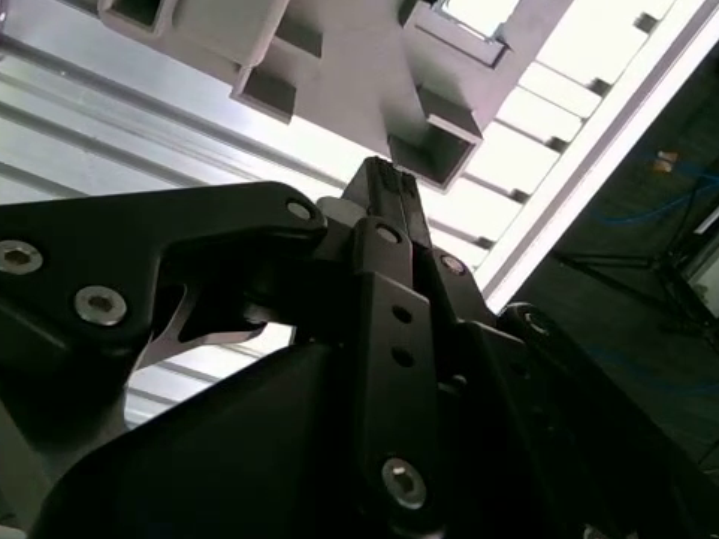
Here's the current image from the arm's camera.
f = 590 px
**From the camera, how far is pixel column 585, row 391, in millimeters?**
108 mm.

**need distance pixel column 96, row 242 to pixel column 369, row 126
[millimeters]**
271 mm.

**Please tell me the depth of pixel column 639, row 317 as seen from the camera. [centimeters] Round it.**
158 cm.

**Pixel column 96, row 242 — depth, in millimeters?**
83 mm.

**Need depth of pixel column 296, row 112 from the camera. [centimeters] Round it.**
33 cm.

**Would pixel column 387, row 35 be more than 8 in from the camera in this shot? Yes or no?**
Yes.

